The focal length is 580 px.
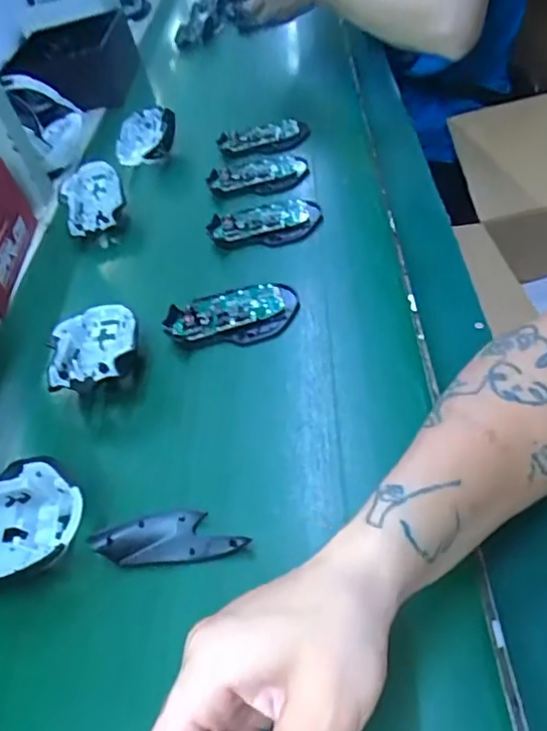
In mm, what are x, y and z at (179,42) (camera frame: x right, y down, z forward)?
(-183, -628, 1125)

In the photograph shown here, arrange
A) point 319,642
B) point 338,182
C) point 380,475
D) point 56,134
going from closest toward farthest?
point 319,642 < point 380,475 < point 338,182 < point 56,134

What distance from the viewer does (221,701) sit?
0.213 m

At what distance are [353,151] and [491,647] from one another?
0.559m

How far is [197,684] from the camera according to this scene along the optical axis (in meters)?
0.216

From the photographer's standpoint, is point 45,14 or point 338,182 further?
point 45,14

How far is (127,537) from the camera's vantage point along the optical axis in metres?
0.369

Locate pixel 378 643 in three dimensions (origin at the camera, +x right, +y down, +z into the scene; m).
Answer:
(0.040, 0.107, 0.222)

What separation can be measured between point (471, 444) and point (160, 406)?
0.254m

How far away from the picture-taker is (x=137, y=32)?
4.127 feet

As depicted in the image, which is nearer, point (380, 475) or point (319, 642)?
point (319, 642)

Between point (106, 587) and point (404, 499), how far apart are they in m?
0.202

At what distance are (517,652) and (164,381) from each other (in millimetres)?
310

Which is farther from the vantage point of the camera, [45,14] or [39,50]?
[45,14]

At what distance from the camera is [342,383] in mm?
444

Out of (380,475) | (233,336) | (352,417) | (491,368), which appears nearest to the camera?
(491,368)

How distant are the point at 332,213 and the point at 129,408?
0.974 ft

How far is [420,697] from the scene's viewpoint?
295 mm

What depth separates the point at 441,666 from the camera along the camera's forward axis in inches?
11.91

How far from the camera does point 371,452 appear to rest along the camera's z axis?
39.2 centimetres

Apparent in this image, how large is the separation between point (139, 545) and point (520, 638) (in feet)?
0.743

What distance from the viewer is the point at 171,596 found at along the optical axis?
353mm

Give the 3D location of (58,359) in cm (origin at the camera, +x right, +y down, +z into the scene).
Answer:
(-17.2, -0.4, 46.2)
